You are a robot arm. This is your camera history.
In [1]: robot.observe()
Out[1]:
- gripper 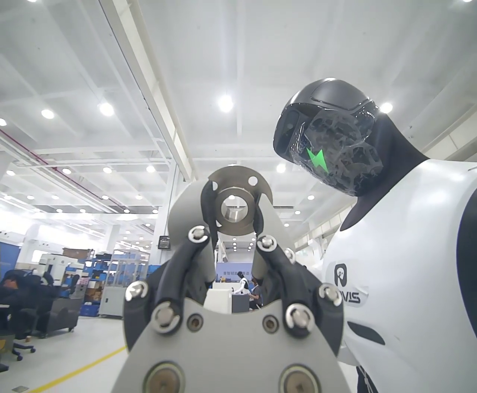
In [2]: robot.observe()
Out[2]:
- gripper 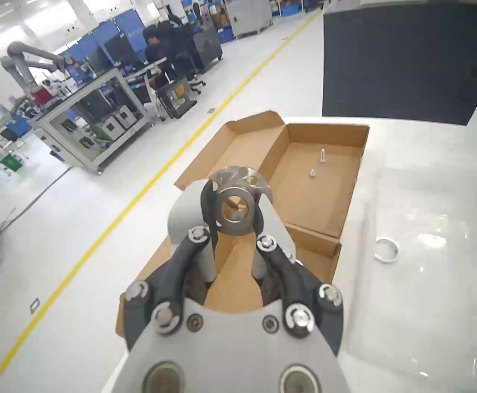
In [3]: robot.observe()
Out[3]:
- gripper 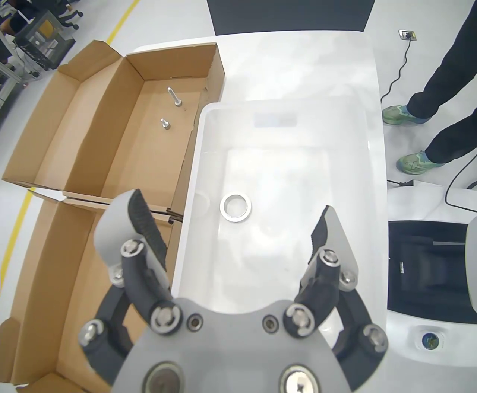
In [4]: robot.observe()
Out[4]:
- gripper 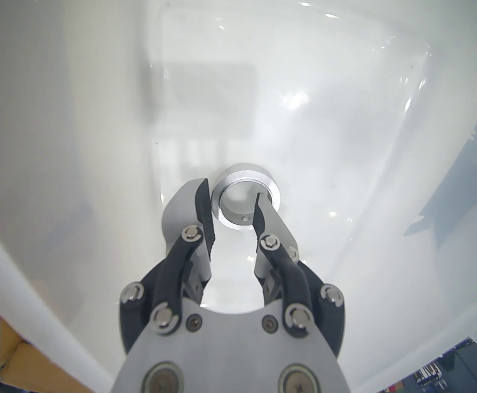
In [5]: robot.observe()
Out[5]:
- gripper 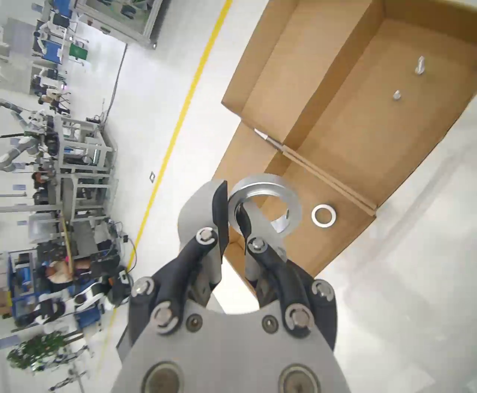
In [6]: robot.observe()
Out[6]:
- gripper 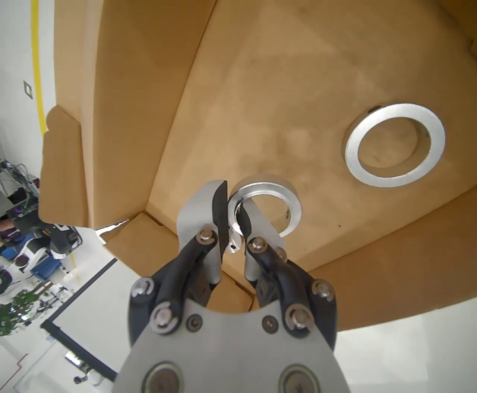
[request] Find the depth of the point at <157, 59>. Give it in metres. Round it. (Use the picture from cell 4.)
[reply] 0.1 m.
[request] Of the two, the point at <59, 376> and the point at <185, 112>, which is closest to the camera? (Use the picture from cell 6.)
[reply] The point at <185, 112>.
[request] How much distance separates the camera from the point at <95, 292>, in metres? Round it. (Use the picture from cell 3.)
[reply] 0.3 m.
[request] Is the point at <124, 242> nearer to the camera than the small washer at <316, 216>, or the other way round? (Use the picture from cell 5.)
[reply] The small washer at <316, 216>.
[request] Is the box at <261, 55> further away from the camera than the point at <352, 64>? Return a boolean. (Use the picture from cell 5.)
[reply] True
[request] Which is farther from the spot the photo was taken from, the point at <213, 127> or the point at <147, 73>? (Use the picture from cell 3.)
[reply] The point at <147, 73>.
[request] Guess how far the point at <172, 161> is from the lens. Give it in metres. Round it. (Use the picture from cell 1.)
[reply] 8.7 m.
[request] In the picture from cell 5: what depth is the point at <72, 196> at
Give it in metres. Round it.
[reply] 2.8 m.
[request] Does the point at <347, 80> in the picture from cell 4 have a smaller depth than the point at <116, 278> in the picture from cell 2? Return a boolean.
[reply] True
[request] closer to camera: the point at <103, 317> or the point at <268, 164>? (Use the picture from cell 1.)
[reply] The point at <103, 317>.
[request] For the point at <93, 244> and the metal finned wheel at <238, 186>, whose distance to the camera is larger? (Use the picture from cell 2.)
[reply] The point at <93, 244>.
